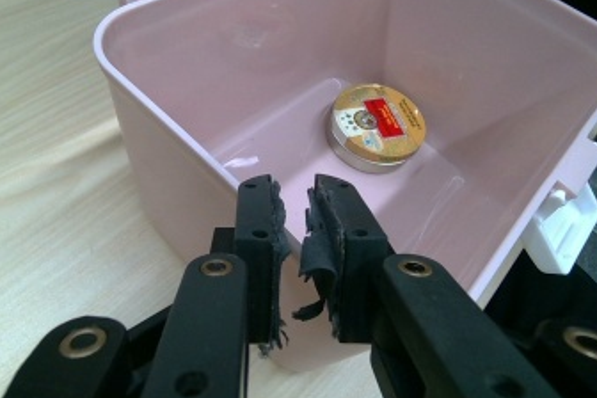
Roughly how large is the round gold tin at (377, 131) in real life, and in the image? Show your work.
Real size ≈ 6.8 cm
Edges: (340, 94), (404, 158)
Size in pixels = √((404 − 340)² + (158 − 94)²) = 91 px
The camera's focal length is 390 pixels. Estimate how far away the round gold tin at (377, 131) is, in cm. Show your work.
Distance from the camera = focal length × real size / size in pixels = 390 × 6.8 / 91 = 29.1 cm
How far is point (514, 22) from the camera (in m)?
0.222
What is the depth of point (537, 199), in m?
0.135
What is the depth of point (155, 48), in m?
0.175
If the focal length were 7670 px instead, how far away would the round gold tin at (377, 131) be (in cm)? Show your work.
Distance from the camera = focal length × real size / size in pixels = 7670 × 6.8 / 91 = 573.1 cm
